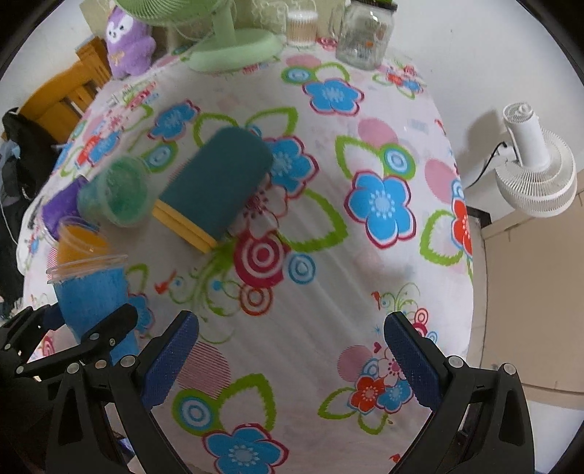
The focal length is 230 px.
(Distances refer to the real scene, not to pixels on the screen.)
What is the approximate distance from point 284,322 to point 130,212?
18.6 centimetres

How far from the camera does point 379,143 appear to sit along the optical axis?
231 mm

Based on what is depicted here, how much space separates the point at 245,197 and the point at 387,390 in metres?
0.22

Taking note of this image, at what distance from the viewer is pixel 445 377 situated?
0.06 m

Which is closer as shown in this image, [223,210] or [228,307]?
[223,210]

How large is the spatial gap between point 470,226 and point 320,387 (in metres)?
1.32

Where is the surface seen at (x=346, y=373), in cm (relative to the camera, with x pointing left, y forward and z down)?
(-5.1, 17.6, 11.2)

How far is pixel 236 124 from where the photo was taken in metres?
0.24

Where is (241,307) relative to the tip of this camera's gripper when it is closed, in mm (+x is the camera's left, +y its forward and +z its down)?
(44, 60, 14)

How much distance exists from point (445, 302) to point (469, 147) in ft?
2.23

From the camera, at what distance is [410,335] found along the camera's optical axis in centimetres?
8.5

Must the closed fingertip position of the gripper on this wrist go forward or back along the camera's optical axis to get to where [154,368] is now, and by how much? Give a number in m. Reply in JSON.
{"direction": "back", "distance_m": 0.066}

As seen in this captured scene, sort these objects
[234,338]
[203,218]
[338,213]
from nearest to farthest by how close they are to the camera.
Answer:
[203,218]
[234,338]
[338,213]

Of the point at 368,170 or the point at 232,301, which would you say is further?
the point at 368,170

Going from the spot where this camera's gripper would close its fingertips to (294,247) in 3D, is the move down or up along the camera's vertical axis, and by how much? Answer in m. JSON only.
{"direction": "up", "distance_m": 0.038}

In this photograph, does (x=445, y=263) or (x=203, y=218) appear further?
(x=445, y=263)

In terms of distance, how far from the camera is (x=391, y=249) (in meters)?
0.20

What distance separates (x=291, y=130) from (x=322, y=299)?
0.19m

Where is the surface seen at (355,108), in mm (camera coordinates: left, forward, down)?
(-86, 244, -186)

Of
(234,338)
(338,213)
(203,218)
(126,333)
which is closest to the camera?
(126,333)

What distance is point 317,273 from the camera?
19.6cm

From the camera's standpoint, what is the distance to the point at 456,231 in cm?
20.7

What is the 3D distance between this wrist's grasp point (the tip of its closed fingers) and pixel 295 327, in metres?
0.06

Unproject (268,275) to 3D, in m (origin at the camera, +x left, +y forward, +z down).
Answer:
(0.019, 0.196, 0.023)

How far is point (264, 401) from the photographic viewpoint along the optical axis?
169 millimetres

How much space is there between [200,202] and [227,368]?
0.14 m

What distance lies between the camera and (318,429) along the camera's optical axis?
0.531ft
